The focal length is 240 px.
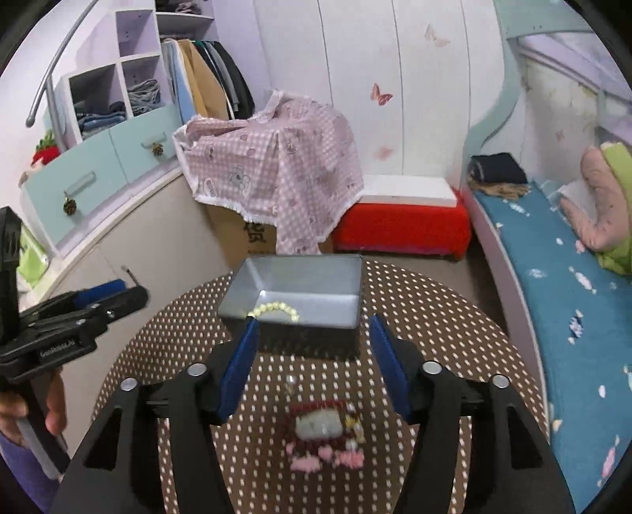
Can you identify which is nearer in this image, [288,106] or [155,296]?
[155,296]

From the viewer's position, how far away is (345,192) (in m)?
1.169

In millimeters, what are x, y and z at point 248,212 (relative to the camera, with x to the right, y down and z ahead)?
(-216, -176, 808)

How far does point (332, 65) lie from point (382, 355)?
4.800 ft

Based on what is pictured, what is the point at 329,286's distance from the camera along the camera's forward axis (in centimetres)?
30.3

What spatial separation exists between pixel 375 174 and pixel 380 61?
707 millimetres

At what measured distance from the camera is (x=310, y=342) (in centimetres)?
22.5

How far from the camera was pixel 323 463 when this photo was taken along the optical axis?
162 mm

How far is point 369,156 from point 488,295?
3.436 ft

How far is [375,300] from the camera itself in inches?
11.76

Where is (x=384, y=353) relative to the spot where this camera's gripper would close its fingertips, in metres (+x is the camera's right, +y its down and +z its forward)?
(0.028, -0.001, -0.041)

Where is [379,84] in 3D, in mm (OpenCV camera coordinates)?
(369, -977, 1039)

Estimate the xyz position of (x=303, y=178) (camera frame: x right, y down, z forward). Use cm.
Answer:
(-2.7, -29.6, 81.3)

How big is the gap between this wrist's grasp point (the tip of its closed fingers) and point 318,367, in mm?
134

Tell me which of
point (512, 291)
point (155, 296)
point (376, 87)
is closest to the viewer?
point (512, 291)

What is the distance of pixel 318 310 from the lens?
0.300 m

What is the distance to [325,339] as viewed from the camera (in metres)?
0.217

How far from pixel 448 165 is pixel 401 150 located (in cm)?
30.7

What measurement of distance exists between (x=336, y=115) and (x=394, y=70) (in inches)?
17.76

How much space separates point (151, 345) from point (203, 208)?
82.1 centimetres

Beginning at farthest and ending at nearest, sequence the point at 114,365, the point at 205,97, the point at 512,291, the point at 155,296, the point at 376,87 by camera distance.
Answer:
the point at 376,87 > the point at 205,97 > the point at 155,296 > the point at 512,291 > the point at 114,365

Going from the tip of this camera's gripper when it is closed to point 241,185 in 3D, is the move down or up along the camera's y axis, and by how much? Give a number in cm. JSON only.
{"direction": "up", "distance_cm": 30.9}

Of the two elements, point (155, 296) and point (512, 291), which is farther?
point (155, 296)

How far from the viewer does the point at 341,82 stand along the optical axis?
107.8cm

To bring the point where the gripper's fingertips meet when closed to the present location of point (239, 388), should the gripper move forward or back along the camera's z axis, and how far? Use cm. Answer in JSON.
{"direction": "back", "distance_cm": 5.3}

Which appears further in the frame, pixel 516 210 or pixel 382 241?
pixel 382 241

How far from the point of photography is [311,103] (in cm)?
102.9
